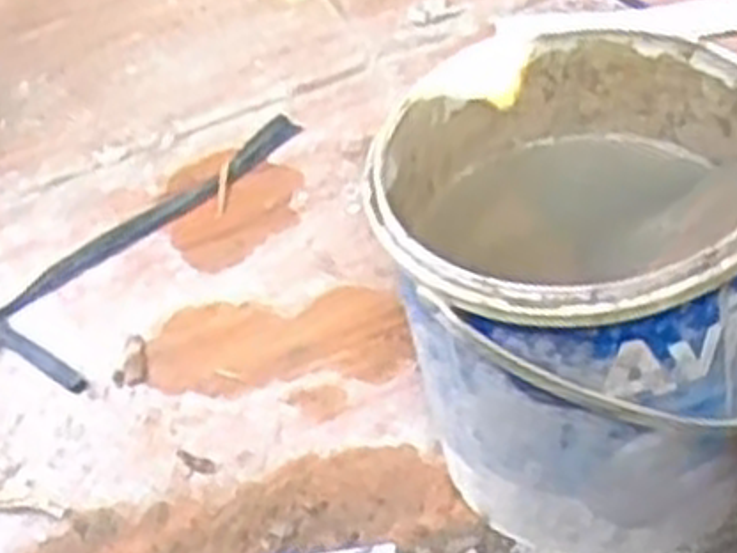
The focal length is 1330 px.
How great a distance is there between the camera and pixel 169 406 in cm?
73.4

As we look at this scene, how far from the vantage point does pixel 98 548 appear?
681 mm

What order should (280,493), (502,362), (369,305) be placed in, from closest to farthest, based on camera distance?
(502,362) → (280,493) → (369,305)

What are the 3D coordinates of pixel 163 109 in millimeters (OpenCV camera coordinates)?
(-134, -110, 887)

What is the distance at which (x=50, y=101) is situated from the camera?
909mm

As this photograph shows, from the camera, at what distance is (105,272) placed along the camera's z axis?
79.5 centimetres

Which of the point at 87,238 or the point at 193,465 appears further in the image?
the point at 87,238

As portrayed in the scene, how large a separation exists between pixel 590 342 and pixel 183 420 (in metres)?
0.286

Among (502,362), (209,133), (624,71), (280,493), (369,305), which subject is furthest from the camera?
(209,133)

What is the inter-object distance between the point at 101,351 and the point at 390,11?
0.315m

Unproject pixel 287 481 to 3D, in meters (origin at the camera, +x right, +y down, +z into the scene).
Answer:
(-0.041, 0.105, 0.688)

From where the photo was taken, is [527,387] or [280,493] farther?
[280,493]

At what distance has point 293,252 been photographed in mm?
790

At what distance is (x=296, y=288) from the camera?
30.46 inches

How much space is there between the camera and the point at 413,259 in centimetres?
52.7

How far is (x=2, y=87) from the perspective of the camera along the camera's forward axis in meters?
0.917

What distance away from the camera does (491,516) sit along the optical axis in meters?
0.640

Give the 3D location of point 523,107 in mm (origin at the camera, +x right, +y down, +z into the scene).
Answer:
(75, -82, 639)

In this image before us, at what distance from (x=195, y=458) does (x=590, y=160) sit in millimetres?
258

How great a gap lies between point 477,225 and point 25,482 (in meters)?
0.277

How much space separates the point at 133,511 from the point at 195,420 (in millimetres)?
59

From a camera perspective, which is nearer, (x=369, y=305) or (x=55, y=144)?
(x=369, y=305)

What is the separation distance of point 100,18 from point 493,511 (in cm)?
49.8
